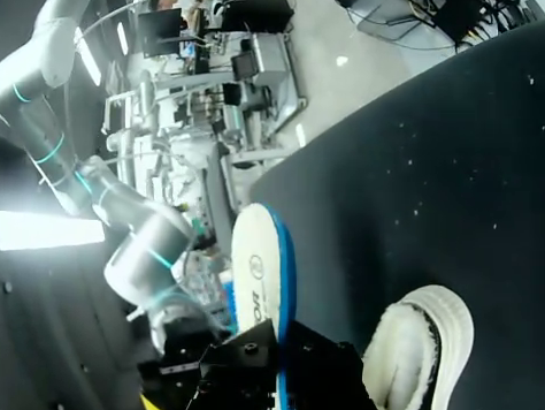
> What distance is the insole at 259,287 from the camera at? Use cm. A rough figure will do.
11 cm.
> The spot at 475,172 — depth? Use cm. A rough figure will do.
12 cm.
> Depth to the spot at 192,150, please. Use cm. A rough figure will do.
408 cm.
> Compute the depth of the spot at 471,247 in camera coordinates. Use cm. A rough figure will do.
13 cm.
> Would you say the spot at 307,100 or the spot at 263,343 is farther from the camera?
The spot at 307,100.
